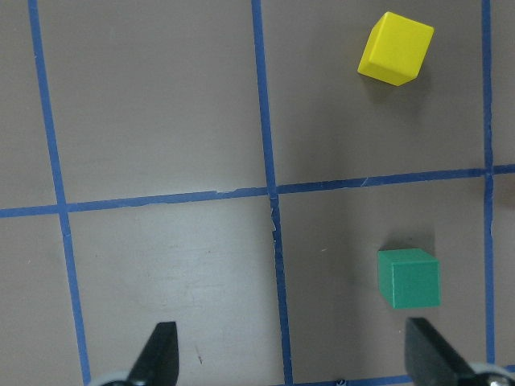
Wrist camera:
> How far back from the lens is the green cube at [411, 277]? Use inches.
15 inches
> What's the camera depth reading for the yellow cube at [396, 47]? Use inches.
14 inches
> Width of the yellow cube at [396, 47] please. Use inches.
2 inches
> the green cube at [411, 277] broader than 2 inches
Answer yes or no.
yes
